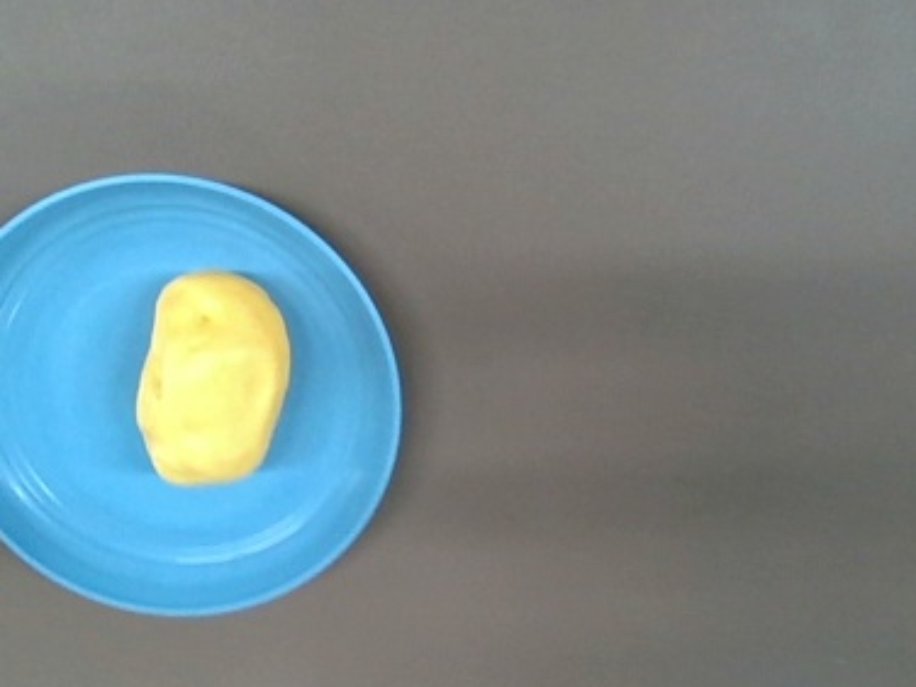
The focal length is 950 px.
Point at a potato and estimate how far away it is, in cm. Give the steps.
Pixel: (215, 378)
Endpoints: (193, 483), (235, 275)
Size in pixels = √((235 − 193)² + (483 − 275)²) = 212 px
Real size ≈ 8.6 cm
Distance = focal length × real size ÷ size in pixels = 950 × 8.6 ÷ 212 = 38.5 cm
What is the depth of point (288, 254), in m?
0.398
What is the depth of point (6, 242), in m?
0.378
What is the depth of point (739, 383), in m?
0.432
